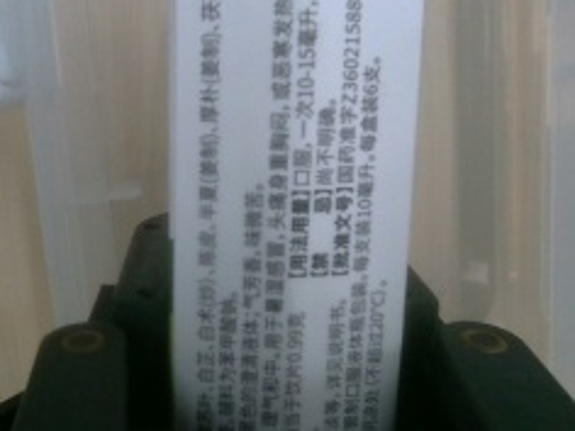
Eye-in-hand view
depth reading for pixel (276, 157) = 2.6 inches
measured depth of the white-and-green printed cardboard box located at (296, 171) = 2.7 inches
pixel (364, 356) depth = 3.0 inches
